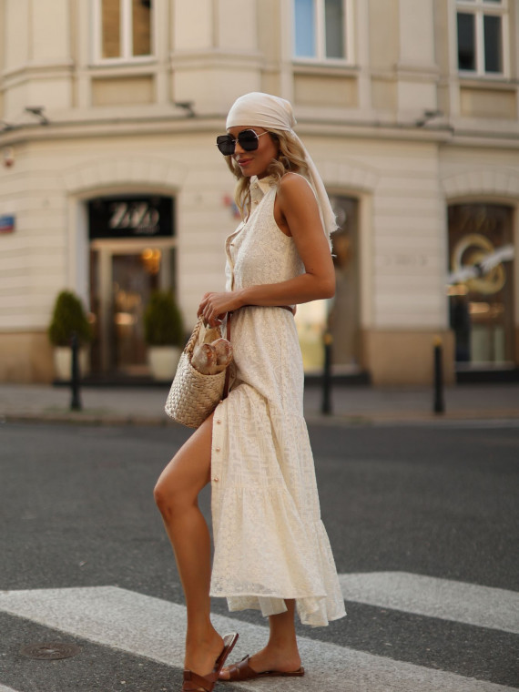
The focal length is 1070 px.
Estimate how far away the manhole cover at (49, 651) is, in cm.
374.4
